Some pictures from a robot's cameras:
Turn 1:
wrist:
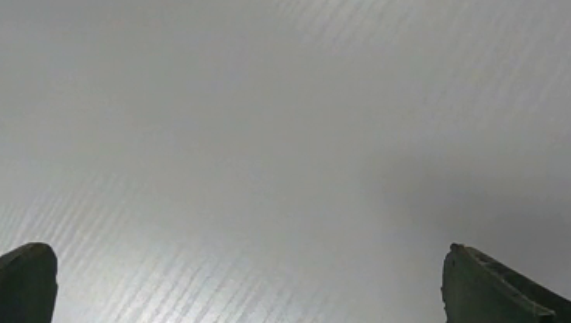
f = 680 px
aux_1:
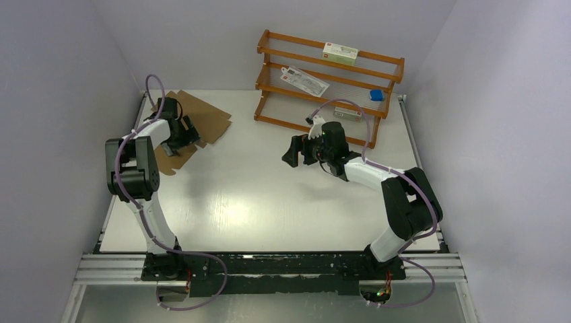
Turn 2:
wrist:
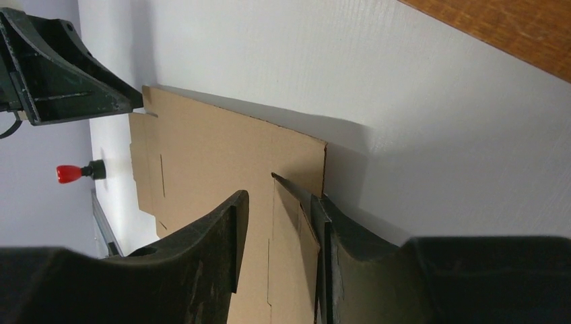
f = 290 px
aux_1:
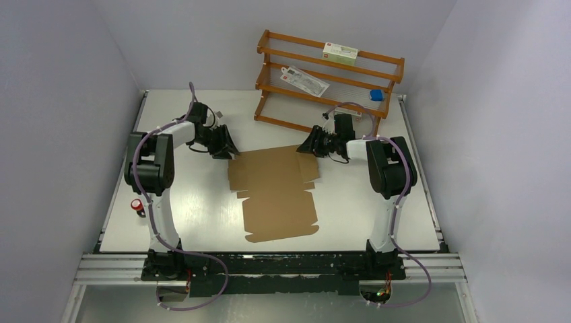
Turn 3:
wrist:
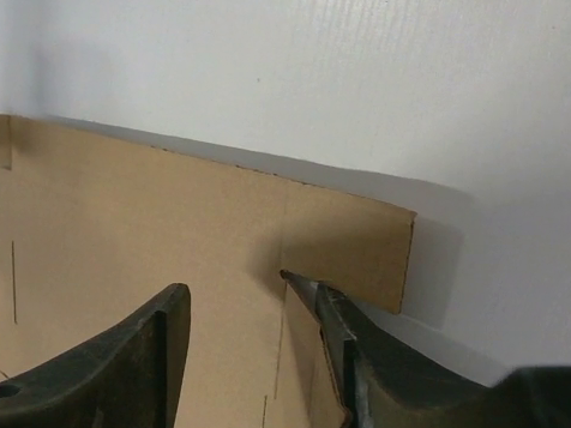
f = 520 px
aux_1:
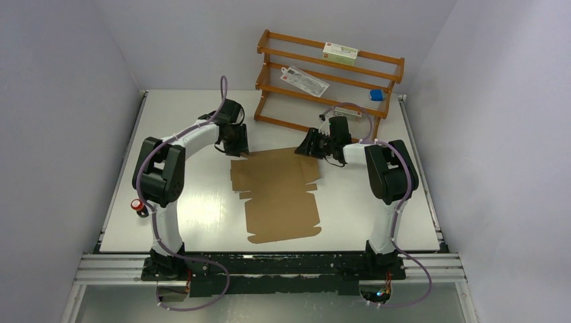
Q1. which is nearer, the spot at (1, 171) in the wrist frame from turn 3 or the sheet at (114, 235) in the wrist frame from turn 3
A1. The sheet at (114, 235) in the wrist frame from turn 3.

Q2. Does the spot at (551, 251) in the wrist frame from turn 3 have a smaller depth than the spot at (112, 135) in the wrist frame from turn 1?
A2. Yes.

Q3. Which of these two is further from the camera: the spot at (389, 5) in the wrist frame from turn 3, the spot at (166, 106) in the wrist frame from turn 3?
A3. The spot at (166, 106) in the wrist frame from turn 3.

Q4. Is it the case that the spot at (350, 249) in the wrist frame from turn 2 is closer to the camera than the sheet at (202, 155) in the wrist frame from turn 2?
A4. Yes.

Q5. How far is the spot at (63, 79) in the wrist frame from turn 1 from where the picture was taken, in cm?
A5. 29.8 cm.

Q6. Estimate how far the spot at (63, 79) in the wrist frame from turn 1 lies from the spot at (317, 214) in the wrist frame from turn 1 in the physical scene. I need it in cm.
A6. 13.6 cm.

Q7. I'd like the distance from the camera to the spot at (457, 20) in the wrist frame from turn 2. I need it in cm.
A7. 7.9 cm.

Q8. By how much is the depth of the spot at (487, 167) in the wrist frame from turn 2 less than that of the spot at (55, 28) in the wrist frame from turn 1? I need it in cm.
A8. 21.0 cm.

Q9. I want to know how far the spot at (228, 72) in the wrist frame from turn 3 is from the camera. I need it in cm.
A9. 17.2 cm.

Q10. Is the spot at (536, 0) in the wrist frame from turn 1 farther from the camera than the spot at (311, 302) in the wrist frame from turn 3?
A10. Yes.

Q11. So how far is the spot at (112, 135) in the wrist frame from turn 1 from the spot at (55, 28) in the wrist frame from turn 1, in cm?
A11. 6.3 cm.

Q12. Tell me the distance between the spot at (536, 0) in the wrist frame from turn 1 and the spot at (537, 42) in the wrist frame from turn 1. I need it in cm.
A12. 1.4 cm.

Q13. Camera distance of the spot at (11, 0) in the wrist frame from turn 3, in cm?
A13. 26.5 cm.

